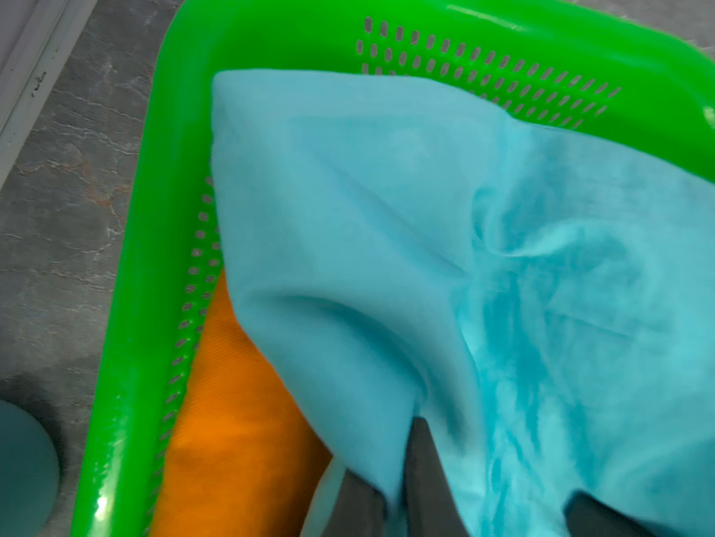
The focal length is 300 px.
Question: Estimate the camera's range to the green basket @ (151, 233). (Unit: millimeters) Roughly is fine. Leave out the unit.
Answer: 116

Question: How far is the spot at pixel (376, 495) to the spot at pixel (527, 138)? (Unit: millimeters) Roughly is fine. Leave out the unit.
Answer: 144

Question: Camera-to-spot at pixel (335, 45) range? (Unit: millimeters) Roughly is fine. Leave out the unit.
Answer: 139

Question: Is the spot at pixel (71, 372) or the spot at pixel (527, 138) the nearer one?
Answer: spot at pixel (527, 138)

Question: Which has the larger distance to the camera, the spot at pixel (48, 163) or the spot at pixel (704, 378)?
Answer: spot at pixel (48, 163)

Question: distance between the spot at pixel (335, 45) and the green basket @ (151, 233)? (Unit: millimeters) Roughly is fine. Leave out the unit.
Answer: 108

